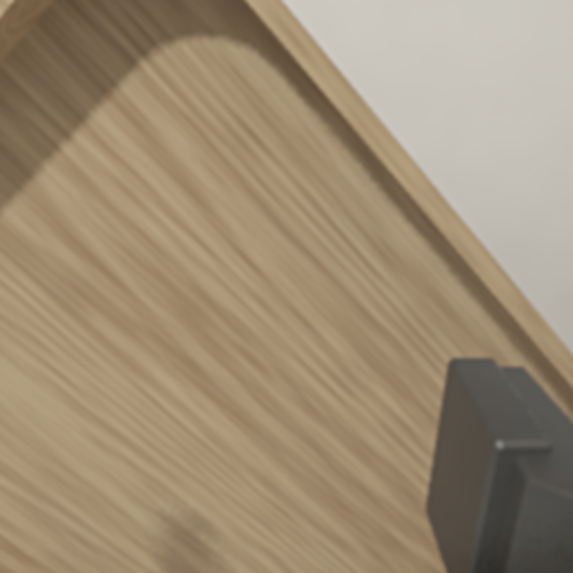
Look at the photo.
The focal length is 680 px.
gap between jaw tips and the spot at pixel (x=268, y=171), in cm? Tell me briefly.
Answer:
11.3 centimeters away.
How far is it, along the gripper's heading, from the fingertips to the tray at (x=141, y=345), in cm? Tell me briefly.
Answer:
Looks like 11.0 centimeters.
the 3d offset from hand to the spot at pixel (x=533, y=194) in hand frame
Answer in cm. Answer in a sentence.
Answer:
The spot at pixel (x=533, y=194) is 10.0 centimeters right, 0.4 centimeters up and 11.2 centimeters forward.
